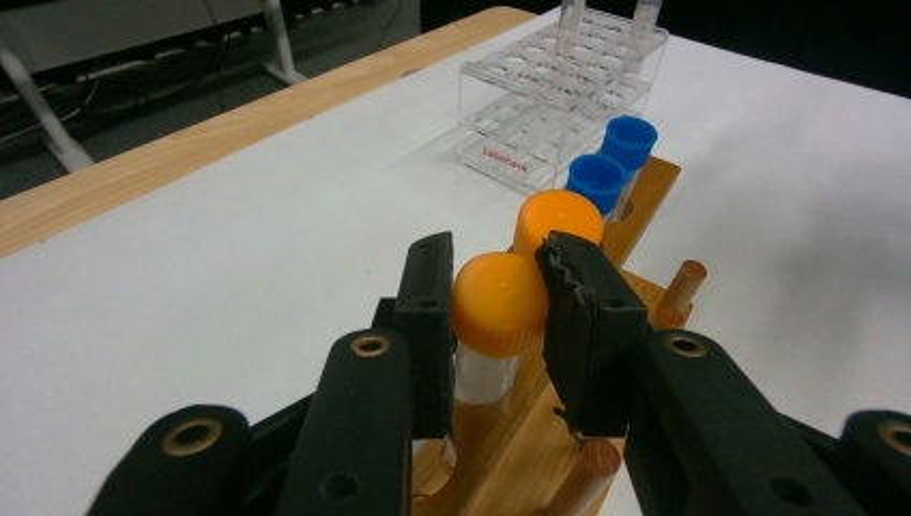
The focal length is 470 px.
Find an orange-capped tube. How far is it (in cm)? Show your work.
Pixel: (557, 209)
Edge pixels: (516, 228), (598, 211)
Size in pixels = √((598 − 516)² + (228 − 211)²) = 84 px
True size ≈ 1.8 cm
Distance from the camera = focal length × true size / size in pixels = 470 × 1.8 / 84 = 10.1 cm
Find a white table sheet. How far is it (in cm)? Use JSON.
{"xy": [181, 306], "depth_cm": 24.8}
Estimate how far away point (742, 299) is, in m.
0.26
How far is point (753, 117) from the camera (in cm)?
41.1
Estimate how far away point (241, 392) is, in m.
0.21
